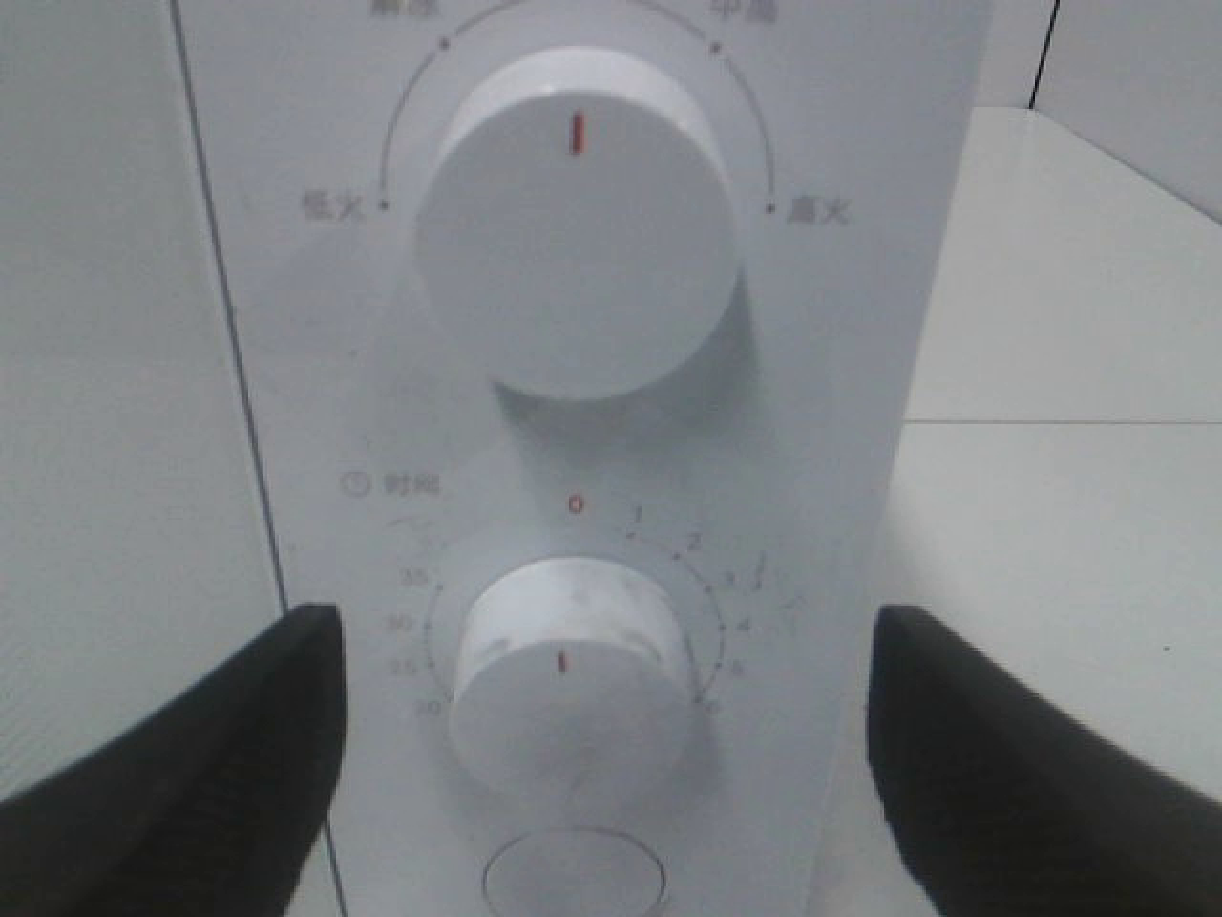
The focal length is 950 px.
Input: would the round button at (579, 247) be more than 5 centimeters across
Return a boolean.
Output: False
